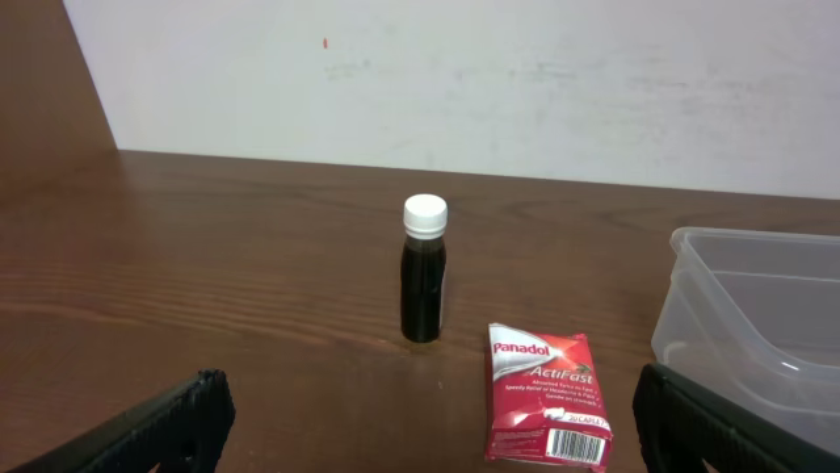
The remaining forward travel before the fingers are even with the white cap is nineteen centimetres.
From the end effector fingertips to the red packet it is eighteen centimetres.
